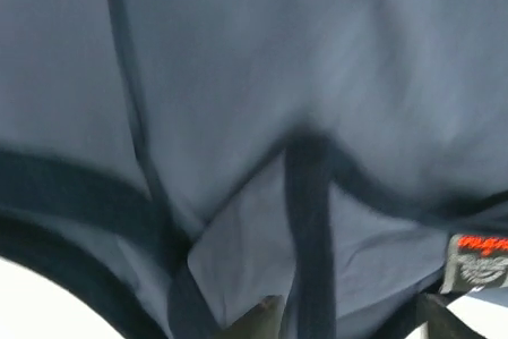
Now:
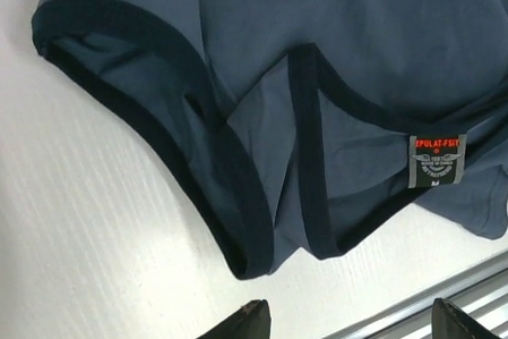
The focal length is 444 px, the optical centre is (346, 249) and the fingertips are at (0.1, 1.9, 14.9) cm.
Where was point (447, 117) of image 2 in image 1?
[507, 204]
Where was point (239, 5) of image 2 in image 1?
[200, 83]
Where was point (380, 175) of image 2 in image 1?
[408, 278]
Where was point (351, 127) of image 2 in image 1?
[372, 222]
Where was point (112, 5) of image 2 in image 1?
out of view
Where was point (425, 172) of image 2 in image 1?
[466, 278]
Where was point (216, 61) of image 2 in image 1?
[166, 171]
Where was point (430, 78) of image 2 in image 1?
[493, 151]
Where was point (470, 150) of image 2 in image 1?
out of view
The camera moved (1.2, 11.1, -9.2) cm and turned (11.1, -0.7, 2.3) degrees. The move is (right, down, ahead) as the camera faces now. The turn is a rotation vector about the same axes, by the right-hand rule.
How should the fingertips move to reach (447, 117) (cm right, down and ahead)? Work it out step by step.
Match in image 1: (507, 204)
Lens distortion: small
Corrected for the turn = (507, 204) rotated by (-11.1, 0.7, -2.3) degrees = (513, 284)
Shift in y = 284 - 117 = 167 px
Pixels from centre = 284 - 249 = 35 px
Depth = (focal length * move down - pixels from centre * move ahead) / shift = (444 * 11.1 - 35 * (-9.2)) / 167 = (4928.4 - (-322)) / 167 = 5250.4 / 167 = 31.4 cm
Right of the camera = (x - centre x) * depth / focal length = (447 - 346) * 31.4 / 444 = 7.1 cm
Down from the camera = (y - centre y) * depth / focal length = (117 - 249) * 31.4 / 444 = -9.3 cm
Offset = (right, down, depth) - fingertips = (7.1, -9.3, 31.4) - (0.1, 1.9, 14.9) = (7.0, -11.2, 16.5) cm
Between the fingers? no
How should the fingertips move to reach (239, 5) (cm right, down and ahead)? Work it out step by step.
Match in image 1: (200, 83)
Lens distortion: small
Corrected for the turn = (200, 83) rotated by (-11.1, 0.7, -2.3) degrees = (209, 181)
Shift in y = 181 - 5 = 176 px
Pixels from centre = 181 - 249 = -68 px
Depth = (focal length * move down - pixels from centre * move ahead) / shift = (444 * 11.1 - (-68) * (-9.2)) / 176 = (4928.4 - 625.6) / 176 = 4302.8 / 176 = 24.4 cm
Right of the camera: about -6.0 cm
Down from the camera: about -13.6 cm
Offset = (right, down, depth) - fingertips = (-6.0, -13.6, 24.4) - (0.1, 1.9, 14.9) = (-6.1, -15.5, 9.5) cm
Between the fingers? no
